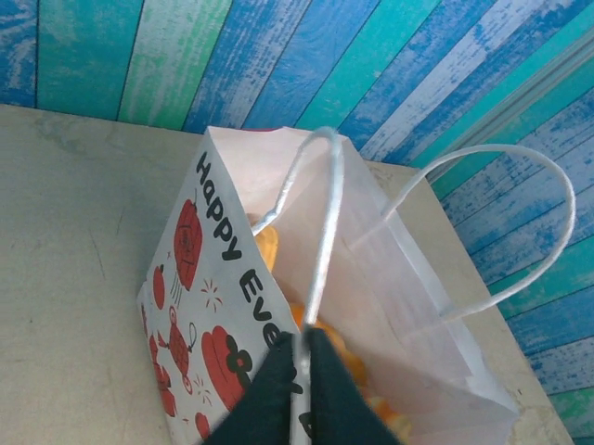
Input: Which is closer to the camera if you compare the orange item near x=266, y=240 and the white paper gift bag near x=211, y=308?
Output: the white paper gift bag
